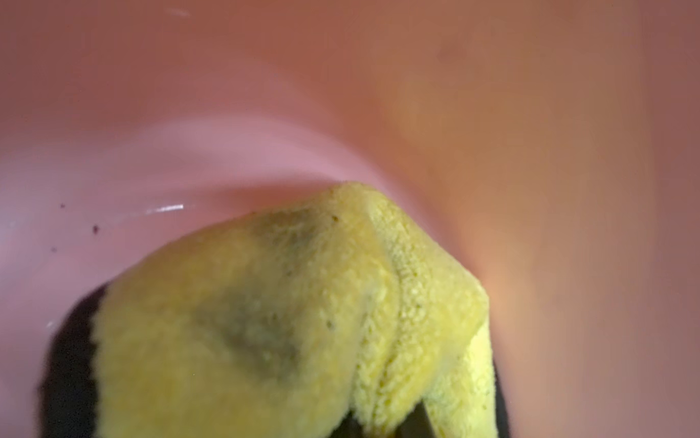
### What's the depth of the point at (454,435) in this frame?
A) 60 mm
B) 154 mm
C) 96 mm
C

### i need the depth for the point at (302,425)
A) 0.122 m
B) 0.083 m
B

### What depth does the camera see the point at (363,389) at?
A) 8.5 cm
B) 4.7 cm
A

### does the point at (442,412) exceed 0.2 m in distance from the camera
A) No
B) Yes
A

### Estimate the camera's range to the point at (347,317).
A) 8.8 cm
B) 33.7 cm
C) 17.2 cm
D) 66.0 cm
A

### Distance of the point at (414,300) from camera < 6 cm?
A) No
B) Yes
A

